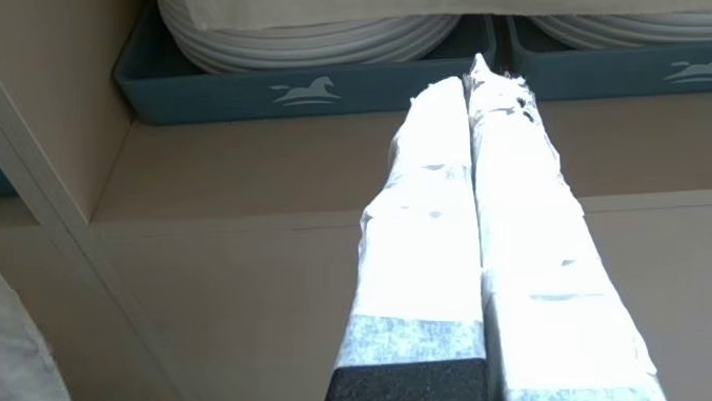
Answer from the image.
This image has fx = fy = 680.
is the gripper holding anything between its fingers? no, there's nothing held between the fingers.
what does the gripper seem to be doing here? reaching towards trays on a shelf
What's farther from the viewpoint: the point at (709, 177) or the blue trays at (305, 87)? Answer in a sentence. The blue trays at (305, 87), it's more distant.
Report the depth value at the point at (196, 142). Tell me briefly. Maybe 46.8 centimeters.
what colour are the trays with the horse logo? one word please blue
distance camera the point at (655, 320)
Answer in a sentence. The camera is 46.8 centimeters from the point at (655, 320).
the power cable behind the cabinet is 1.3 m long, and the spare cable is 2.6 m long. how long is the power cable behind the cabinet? 1.3 m
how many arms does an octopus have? eight arms
